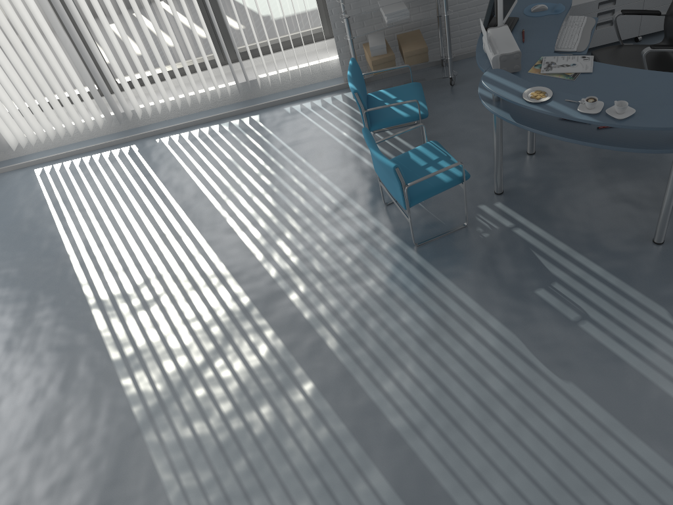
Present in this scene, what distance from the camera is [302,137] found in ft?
16.8

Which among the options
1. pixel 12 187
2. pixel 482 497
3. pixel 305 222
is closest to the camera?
pixel 482 497

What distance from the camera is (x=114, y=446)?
334 centimetres

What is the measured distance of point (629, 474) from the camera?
2.66 meters

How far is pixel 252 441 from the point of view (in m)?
3.17

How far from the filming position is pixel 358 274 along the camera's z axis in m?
3.85

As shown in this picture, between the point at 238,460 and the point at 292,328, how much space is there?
34.3 inches

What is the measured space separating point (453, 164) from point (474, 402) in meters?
1.43

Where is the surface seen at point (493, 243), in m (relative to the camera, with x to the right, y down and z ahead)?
(1.02, -0.06, 3.79)

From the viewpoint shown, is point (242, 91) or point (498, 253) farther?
point (242, 91)

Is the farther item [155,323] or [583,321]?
[155,323]

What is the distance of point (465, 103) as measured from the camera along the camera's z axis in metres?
4.94

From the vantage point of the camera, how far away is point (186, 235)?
4512 mm

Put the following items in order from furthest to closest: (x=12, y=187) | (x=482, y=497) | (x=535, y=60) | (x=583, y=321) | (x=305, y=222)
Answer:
(x=12, y=187)
(x=305, y=222)
(x=535, y=60)
(x=583, y=321)
(x=482, y=497)

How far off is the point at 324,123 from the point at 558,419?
10.7ft

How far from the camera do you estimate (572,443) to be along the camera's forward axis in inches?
111

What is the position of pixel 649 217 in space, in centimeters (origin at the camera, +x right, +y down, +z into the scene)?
(197, -22, 366)

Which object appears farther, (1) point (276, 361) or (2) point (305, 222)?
(2) point (305, 222)

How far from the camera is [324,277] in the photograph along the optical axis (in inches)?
154

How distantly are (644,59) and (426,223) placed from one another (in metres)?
1.75

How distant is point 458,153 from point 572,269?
4.59ft

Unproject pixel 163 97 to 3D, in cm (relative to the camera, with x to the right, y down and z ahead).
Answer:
(-163, -146, 550)

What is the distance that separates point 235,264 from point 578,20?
9.73 ft
